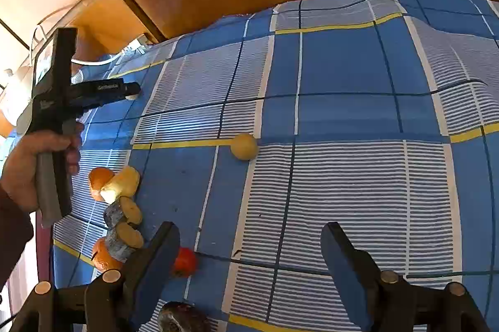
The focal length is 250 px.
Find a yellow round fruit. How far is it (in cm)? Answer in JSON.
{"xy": [243, 146], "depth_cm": 22.2}
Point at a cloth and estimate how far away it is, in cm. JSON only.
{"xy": [358, 100], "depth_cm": 21.2}
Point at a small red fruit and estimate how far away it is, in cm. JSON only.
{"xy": [185, 262], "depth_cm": 18.5}
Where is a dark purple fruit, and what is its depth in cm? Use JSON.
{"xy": [183, 327], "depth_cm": 15.4}
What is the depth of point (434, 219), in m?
0.144
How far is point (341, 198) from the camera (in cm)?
18.1
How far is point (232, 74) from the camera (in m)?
0.289
